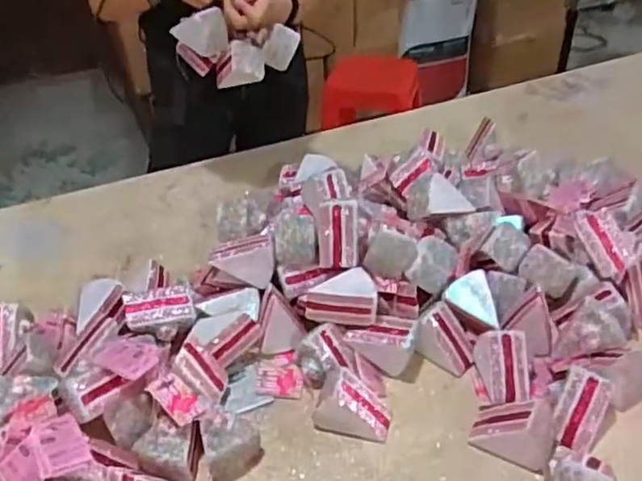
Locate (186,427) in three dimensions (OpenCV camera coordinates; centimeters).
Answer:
(-14.8, 20.6, 70.6)

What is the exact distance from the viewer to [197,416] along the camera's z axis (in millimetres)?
723

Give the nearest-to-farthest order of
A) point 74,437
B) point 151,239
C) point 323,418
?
point 74,437, point 323,418, point 151,239

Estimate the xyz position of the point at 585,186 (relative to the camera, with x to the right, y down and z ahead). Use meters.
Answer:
(0.426, -0.087, 1.032)

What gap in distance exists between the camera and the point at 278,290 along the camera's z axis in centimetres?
86.1

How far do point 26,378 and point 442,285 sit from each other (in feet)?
1.732

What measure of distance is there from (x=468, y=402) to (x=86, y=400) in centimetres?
44.6

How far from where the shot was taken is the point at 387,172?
3.127 feet

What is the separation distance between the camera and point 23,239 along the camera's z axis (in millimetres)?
1077

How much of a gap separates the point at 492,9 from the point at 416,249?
7.139ft

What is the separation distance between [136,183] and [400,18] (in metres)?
1.667

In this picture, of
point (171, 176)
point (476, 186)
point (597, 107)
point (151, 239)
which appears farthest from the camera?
point (597, 107)

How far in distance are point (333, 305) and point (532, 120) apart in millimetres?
757

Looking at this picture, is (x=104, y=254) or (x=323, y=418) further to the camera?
(x=104, y=254)

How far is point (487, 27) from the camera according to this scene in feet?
8.929

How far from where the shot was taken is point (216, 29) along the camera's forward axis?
0.983 meters

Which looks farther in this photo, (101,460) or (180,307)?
(180,307)

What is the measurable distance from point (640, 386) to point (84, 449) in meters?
0.644

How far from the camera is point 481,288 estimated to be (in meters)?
0.827

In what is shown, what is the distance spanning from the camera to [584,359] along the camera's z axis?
777 millimetres

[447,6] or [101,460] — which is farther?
[447,6]

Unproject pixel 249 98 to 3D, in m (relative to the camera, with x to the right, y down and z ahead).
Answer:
(-0.144, -0.288, 1.293)

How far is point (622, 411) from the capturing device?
762mm
